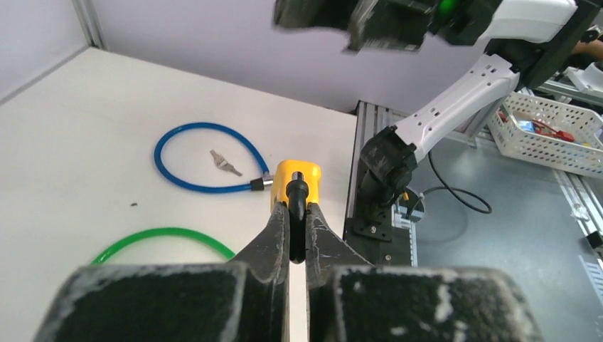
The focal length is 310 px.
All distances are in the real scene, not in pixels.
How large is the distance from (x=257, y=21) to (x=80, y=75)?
426 mm

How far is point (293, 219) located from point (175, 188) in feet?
1.538

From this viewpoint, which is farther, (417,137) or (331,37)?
(331,37)

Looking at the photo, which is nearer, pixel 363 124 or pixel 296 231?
pixel 296 231

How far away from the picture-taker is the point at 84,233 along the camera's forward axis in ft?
1.499

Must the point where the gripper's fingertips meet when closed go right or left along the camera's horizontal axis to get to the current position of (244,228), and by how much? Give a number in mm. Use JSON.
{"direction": "left", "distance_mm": 96}

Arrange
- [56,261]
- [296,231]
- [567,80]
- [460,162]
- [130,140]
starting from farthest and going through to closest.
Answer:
[567,80] > [460,162] > [130,140] > [56,261] > [296,231]

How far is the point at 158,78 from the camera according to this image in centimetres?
73.5

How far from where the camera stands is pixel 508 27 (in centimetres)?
35.5

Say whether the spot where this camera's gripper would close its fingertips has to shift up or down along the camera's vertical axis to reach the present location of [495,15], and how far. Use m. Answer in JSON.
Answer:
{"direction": "up", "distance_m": 0.185}

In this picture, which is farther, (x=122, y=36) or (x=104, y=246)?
(x=122, y=36)

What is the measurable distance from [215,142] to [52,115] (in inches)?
12.73

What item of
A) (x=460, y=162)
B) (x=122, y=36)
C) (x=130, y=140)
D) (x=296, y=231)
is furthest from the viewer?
(x=122, y=36)

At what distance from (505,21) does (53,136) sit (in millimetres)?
741

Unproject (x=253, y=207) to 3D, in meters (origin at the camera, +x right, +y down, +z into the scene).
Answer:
(-0.087, 0.062, 0.537)

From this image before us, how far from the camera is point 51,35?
2.270 feet

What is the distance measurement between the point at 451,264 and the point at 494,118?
18.43 inches

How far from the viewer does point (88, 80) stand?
68.8 centimetres

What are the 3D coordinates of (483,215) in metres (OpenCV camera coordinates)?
(0.365, 0.087, 0.615)

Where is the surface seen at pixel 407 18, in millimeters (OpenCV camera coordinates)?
(61, -90, 178)

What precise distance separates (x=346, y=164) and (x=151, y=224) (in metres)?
0.385

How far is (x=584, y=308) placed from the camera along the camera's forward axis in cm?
51.1

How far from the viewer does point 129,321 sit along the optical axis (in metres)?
0.031

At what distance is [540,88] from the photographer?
1.035 m

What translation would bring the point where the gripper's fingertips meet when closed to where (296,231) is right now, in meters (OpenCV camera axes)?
(-0.001, 0.003, -0.043)

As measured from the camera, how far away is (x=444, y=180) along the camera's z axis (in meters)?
0.665

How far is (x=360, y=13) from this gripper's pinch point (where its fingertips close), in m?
0.093
